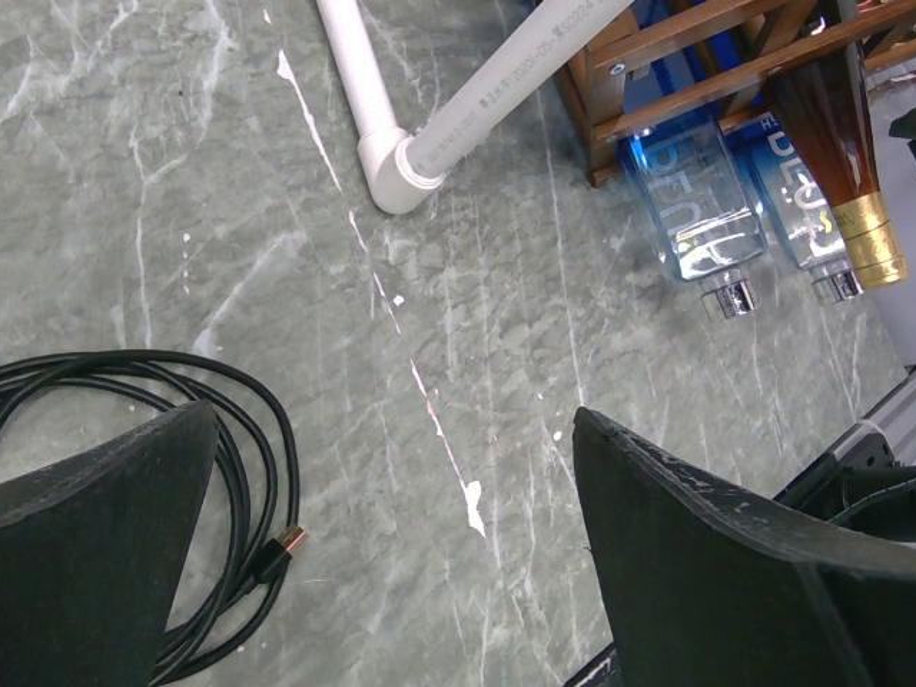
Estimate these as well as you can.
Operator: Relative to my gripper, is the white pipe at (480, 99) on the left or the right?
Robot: Going by the photo, right.
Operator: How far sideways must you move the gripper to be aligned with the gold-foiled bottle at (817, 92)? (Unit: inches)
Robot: I'd say 10.8 inches right.
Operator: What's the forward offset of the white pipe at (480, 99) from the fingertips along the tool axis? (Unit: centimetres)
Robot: 19.9 centimetres or so.
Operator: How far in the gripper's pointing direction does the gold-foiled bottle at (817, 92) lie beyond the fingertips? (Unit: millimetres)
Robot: Around 316 millimetres to go.
